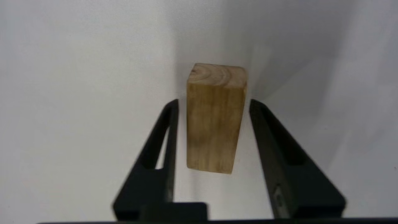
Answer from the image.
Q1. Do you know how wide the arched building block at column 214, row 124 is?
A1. about 31 millimetres

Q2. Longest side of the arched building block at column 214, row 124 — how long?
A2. about 69 millimetres

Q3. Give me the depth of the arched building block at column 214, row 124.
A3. about 114 millimetres

